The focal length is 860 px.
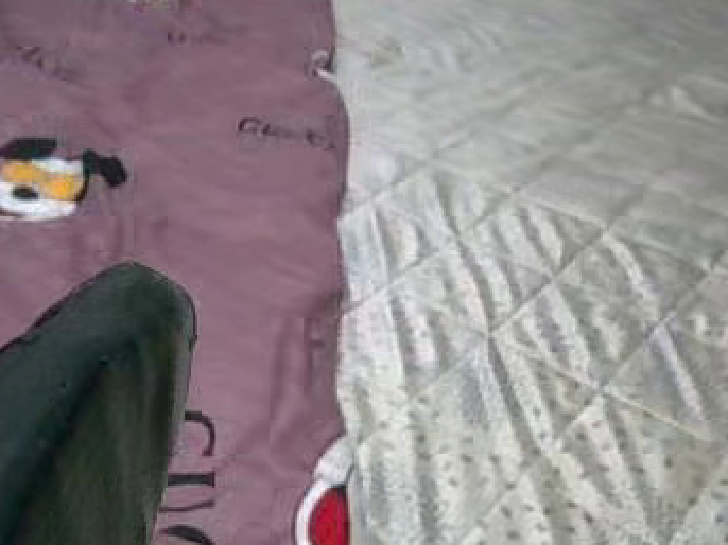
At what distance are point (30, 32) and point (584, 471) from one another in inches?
31.59

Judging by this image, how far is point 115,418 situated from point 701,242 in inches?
30.66

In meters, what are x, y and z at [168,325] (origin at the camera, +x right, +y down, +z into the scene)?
(-0.020, 0.006, 0.092)

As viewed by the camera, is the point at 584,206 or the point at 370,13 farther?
the point at 370,13

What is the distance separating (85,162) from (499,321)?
41.5 cm

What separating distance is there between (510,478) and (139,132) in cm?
50.9

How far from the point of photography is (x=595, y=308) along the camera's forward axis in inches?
27.68

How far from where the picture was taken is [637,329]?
683 mm

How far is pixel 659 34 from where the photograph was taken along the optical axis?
3.831ft

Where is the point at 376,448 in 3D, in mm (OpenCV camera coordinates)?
(9, 119, 584)

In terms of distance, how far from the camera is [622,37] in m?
1.156

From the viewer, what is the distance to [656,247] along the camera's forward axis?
772mm

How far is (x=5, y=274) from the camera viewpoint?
2.249 feet

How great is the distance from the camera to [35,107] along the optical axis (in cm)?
89.6

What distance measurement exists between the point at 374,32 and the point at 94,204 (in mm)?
514

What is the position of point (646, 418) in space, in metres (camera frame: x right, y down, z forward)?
(0.202, 0.105, 0.608)

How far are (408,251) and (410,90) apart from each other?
31.3 cm

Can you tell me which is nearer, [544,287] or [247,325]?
[247,325]

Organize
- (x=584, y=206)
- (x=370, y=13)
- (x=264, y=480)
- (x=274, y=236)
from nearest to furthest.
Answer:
(x=264, y=480) → (x=274, y=236) → (x=584, y=206) → (x=370, y=13)

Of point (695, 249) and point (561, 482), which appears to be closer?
point (561, 482)

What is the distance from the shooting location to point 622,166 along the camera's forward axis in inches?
34.72

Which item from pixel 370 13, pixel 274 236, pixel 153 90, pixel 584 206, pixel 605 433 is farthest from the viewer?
pixel 370 13

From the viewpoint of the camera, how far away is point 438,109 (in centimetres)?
96.7
